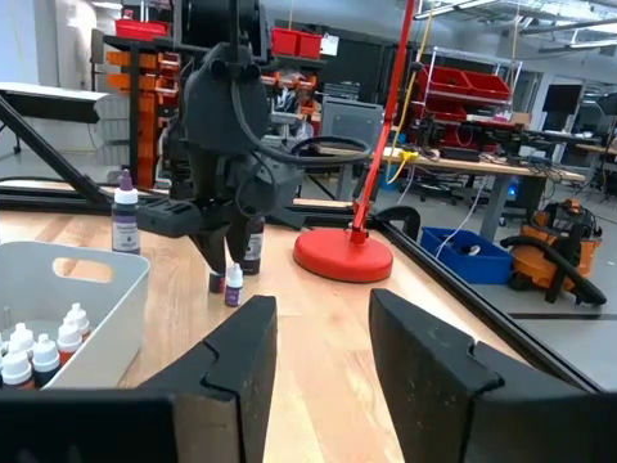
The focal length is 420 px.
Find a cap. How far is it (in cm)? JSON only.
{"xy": [45, 353], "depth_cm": 29.2}
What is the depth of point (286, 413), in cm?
31.8
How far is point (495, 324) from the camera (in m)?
0.48
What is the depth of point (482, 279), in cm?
275.3
